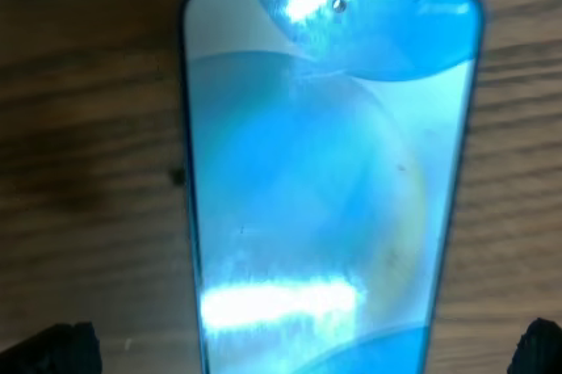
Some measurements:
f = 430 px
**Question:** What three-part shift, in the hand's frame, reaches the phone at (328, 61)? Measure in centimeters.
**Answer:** right 1.1 cm, up 5.6 cm, forward 4.4 cm

